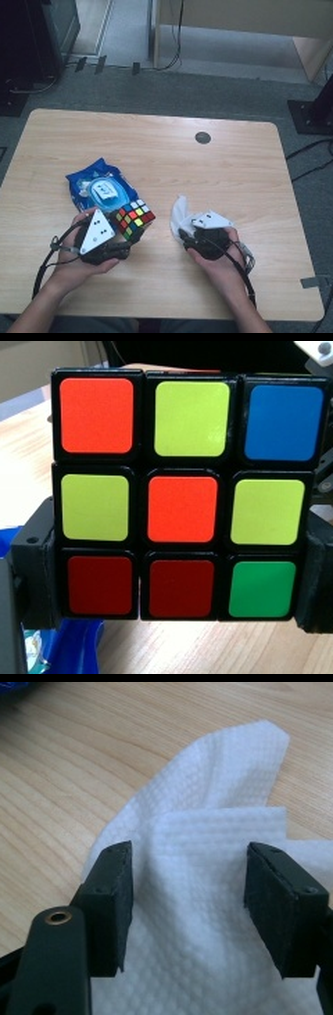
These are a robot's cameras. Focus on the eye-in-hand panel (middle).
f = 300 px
Input: What's the camera's distance to the cube at pixel (181, 501)?
Output: 0.072 metres
Input: Find the true width of the cube at pixel (181, 501).
Output: 0.061 metres
